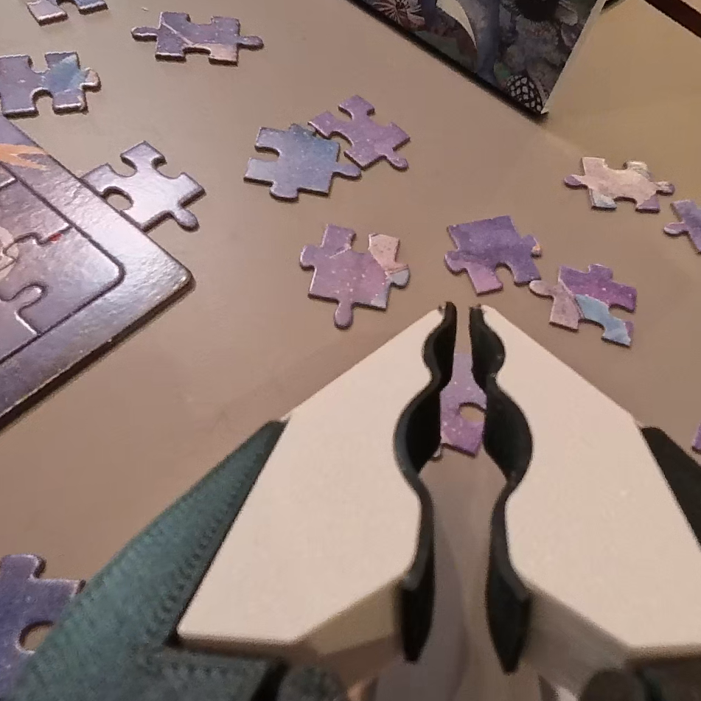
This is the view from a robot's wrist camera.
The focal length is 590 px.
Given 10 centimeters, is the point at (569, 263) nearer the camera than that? no
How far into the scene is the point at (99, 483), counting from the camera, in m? roughly 0.183 meters
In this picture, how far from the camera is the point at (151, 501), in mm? roughly 181 millimeters
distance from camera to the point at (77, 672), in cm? roughly 6.7 centimeters
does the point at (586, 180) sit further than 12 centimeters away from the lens yes
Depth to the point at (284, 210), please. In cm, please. roughly 23.0 centimeters
